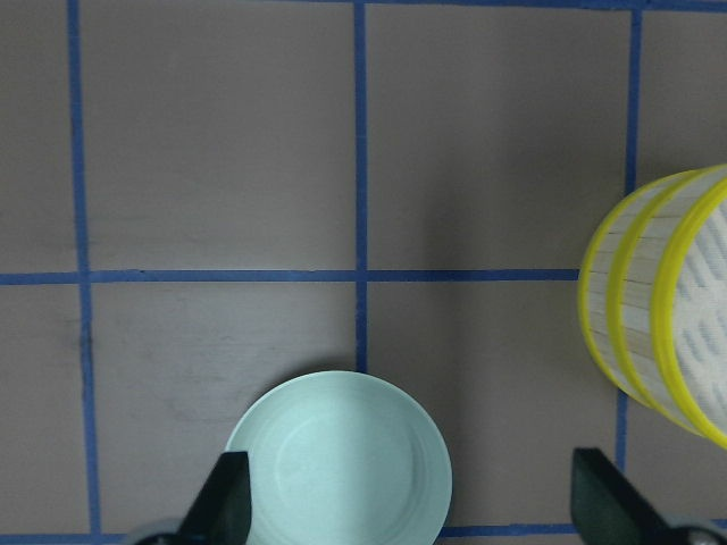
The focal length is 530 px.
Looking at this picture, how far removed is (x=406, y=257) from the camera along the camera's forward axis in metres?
0.475

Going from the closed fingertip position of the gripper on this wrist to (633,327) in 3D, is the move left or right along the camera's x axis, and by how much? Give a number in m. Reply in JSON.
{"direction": "right", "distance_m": 0.185}

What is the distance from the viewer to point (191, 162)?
1.517 feet

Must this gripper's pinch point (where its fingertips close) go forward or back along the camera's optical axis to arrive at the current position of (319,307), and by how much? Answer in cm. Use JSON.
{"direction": "forward", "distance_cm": 31.4}

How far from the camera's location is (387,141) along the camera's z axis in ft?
1.535

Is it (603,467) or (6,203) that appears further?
(6,203)

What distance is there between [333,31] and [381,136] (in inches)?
3.95

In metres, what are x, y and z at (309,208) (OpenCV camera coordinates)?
(-0.053, -0.056, 0.469)

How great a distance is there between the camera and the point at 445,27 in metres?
0.463

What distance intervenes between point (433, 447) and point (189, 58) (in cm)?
40.3

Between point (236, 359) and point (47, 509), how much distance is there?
0.730 ft

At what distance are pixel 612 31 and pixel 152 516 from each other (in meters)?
0.606

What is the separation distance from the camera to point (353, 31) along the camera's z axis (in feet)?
1.511

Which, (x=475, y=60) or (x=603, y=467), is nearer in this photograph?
(x=603, y=467)

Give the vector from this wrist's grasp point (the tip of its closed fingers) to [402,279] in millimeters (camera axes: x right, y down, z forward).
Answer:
(19, -51, 315)

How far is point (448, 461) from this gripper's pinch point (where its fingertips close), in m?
0.324

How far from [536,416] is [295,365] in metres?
0.228

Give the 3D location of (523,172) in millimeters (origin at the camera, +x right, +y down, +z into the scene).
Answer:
(139, -90, 474)

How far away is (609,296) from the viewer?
16.61 inches

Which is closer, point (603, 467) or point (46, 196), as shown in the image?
point (603, 467)

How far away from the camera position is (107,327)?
468mm

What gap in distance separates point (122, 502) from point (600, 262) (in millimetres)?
477

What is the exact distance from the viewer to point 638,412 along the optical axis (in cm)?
49.2

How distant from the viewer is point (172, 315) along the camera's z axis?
1.540 feet

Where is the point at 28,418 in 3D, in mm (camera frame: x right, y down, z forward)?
(-305, 132, 471)
